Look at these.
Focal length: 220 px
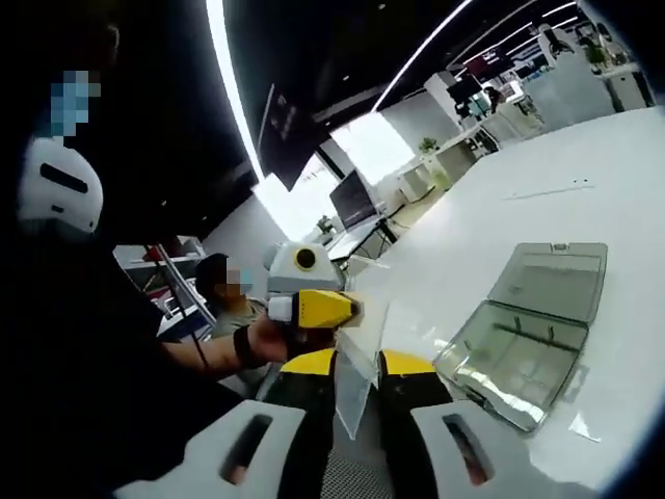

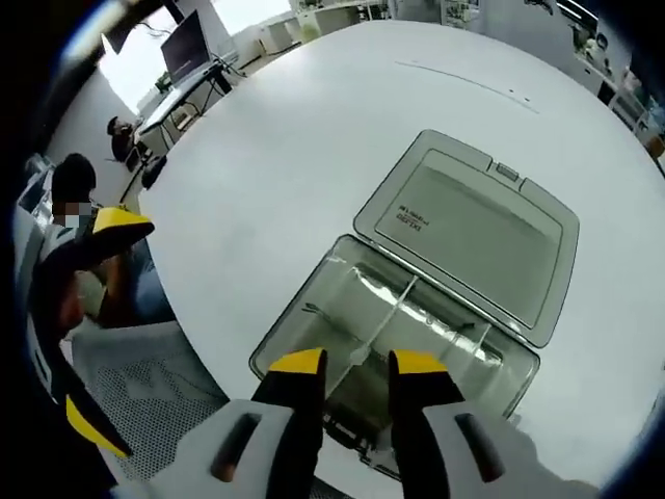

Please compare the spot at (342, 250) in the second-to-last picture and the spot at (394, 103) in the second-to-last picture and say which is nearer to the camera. The spot at (342, 250) in the second-to-last picture.
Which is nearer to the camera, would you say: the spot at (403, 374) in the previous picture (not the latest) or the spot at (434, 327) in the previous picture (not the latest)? The spot at (403, 374) in the previous picture (not the latest).
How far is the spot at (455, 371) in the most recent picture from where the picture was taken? 0.14m.
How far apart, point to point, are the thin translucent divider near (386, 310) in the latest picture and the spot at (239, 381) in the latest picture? 0.16m.
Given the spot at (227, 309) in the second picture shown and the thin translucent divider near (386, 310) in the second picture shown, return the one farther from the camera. The spot at (227, 309) in the second picture shown.
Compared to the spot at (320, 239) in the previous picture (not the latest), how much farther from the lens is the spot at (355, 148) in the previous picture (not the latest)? 1.93m.
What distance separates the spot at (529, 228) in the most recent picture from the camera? 0.12m.
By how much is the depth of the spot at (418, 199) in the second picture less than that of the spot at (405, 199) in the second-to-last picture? 4.71m.
